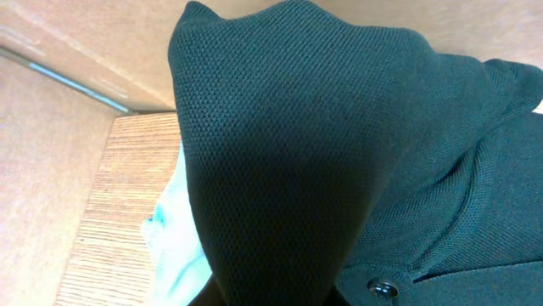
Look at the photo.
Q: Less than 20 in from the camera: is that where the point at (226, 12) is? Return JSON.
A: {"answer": true}
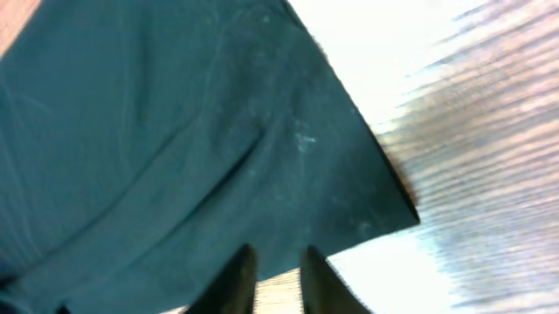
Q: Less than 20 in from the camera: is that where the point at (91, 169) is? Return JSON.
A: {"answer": true}
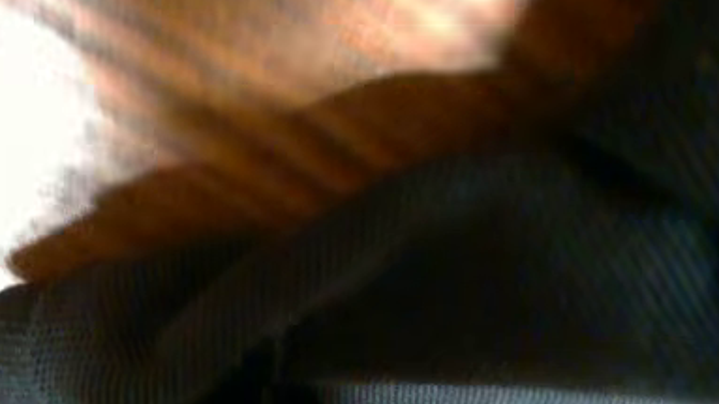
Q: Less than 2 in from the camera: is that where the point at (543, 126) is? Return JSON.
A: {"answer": false}
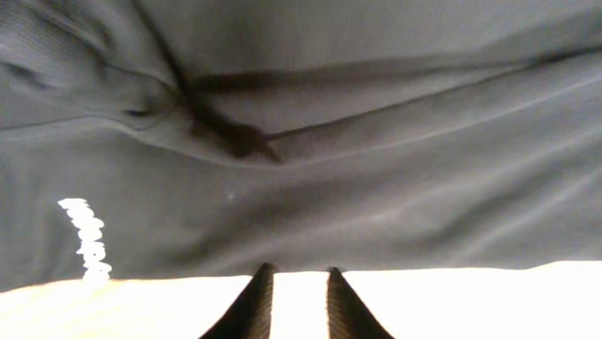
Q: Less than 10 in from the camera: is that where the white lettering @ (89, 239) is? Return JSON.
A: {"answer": true}
